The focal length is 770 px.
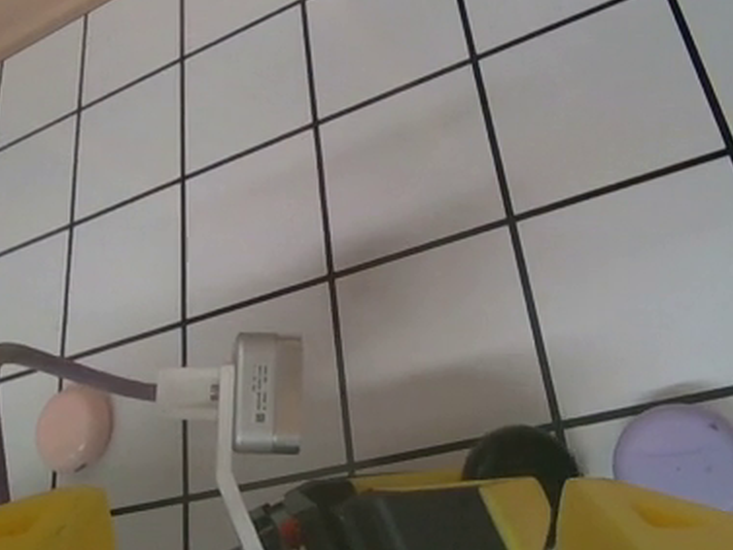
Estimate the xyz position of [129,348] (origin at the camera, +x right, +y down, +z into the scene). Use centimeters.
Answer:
(-14.5, 4.5, 46.3)

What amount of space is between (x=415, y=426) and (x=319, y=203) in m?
0.140

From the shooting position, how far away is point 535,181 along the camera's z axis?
37.7 centimetres

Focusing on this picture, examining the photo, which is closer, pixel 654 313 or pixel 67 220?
pixel 654 313

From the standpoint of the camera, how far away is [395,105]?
0.431 meters

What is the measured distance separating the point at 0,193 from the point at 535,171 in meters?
0.419

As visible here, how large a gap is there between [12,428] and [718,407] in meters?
0.409

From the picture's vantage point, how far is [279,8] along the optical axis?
1.648 feet

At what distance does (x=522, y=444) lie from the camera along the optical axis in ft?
1.054

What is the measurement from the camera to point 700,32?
0.364 meters

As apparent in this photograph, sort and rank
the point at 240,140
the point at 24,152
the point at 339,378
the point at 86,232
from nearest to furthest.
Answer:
the point at 339,378, the point at 240,140, the point at 86,232, the point at 24,152

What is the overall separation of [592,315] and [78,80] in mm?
436

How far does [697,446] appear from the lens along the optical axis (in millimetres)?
290

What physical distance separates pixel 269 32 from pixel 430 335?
245 mm

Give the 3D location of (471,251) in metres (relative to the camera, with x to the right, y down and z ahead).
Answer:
(0.051, -0.012, 0.380)

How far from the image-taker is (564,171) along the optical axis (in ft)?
1.220

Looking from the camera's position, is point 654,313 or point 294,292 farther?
point 294,292

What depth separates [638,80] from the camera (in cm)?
37.0

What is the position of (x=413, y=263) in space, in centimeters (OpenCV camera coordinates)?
(2.3, -0.6, 39.3)

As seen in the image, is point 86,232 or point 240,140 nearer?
point 240,140

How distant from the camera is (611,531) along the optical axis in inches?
3.12

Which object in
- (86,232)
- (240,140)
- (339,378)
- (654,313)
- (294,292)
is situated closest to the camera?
(654,313)
